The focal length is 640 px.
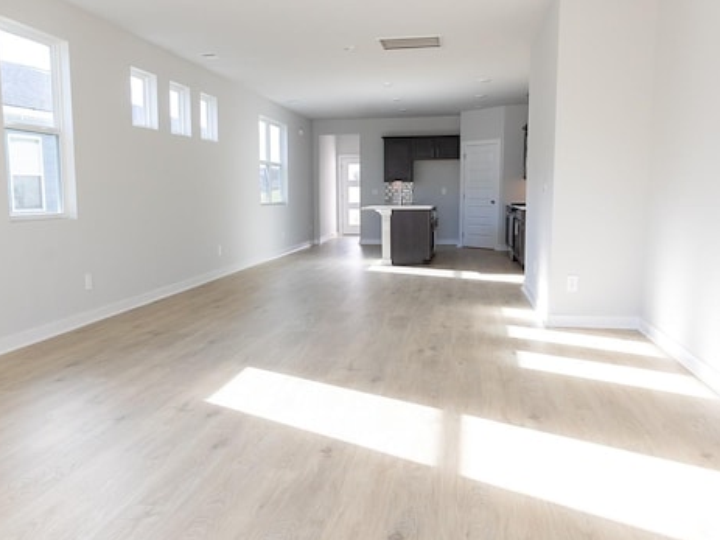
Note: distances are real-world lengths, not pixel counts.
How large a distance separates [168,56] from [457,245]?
25.0 ft

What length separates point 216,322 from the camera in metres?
5.29

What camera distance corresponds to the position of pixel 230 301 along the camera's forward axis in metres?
6.37

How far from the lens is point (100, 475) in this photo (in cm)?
241

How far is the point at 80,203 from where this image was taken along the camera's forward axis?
203 inches

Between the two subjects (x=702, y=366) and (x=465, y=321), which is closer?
(x=702, y=366)

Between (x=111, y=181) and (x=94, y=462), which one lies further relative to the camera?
(x=111, y=181)

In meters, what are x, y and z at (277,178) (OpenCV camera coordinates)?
(-1.39, -1.54, 10.78)

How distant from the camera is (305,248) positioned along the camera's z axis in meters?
12.0

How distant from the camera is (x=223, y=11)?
5289mm

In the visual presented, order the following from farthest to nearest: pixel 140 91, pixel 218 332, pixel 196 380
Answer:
pixel 140 91, pixel 218 332, pixel 196 380

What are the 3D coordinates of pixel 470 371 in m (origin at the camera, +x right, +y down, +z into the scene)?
(0.66, 0.61, 3.91)

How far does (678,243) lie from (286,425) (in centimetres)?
280

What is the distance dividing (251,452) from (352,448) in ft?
1.38

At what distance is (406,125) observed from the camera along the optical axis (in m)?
13.0

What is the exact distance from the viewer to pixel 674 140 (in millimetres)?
4346

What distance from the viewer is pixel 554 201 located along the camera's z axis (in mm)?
5036

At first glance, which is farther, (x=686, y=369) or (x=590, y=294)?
(x=590, y=294)

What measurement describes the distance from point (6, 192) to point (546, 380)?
373 cm

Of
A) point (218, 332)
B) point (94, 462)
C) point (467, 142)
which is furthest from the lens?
point (467, 142)

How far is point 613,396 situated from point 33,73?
4468mm

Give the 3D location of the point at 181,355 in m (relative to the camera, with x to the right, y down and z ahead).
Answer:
(-1.19, 0.57, 4.23)

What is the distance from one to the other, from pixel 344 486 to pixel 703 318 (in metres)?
2.49
